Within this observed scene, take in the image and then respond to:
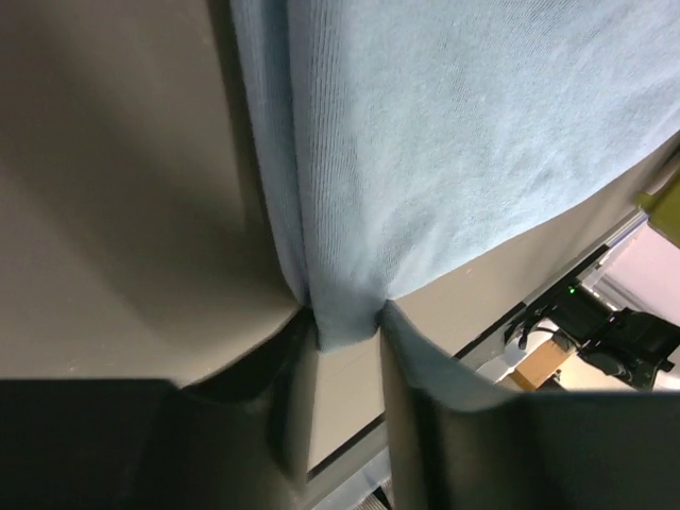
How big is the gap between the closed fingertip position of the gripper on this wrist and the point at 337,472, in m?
0.37

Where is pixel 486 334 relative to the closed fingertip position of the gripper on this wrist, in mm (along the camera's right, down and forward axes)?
(164, 73, 337)

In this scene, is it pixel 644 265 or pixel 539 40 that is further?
pixel 644 265

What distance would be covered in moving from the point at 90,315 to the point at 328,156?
0.06 m

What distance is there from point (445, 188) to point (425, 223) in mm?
13

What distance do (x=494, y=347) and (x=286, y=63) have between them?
21.53 inches

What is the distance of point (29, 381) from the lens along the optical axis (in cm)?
3.5

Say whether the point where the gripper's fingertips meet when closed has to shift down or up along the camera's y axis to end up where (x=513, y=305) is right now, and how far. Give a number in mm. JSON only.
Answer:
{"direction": "down", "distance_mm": 36}

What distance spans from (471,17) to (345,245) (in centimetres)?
5.9

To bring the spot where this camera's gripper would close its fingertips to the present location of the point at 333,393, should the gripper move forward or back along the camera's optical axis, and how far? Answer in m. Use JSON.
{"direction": "forward", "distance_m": 0.102}

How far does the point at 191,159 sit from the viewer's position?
8.2cm

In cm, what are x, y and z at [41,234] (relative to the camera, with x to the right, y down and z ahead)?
(-5.4, -0.4, 7.3)

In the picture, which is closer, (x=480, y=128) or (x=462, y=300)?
(x=480, y=128)

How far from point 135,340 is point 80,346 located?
0.044ft

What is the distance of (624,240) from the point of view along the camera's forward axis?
64.2 centimetres

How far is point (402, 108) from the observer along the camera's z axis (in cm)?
9.2

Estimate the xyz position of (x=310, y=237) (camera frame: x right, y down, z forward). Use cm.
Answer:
(-0.8, -0.4, 10.0)

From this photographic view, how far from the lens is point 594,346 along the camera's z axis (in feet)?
1.64

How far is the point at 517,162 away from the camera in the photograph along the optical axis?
5.53 inches

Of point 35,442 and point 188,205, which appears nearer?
point 35,442

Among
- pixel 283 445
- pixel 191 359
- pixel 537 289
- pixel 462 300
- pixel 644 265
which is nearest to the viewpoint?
pixel 283 445

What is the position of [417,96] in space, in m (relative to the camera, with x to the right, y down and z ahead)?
(0.016, -0.036, 0.093)

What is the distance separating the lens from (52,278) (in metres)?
0.08

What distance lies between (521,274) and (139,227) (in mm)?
346

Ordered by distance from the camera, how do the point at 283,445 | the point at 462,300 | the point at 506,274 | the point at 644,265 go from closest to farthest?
the point at 283,445 < the point at 462,300 < the point at 506,274 < the point at 644,265

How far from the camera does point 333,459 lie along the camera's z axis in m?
0.41

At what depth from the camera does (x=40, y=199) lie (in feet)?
0.23
